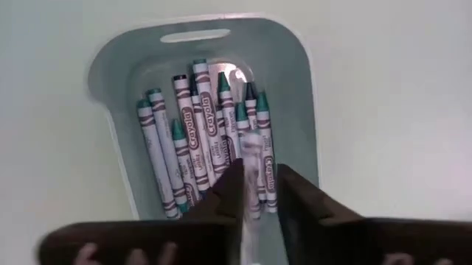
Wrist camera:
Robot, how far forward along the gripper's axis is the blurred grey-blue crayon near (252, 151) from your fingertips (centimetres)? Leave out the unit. 6
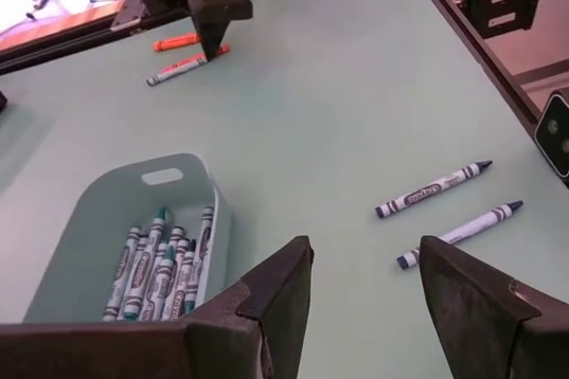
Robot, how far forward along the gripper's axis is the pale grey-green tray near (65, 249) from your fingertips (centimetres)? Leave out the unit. 10
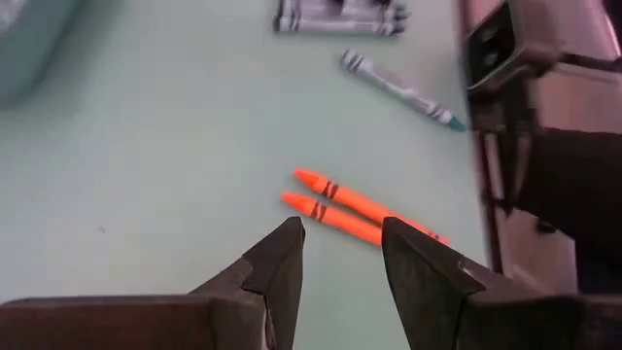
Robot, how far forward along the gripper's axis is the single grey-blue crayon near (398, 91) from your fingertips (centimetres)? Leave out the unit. 11
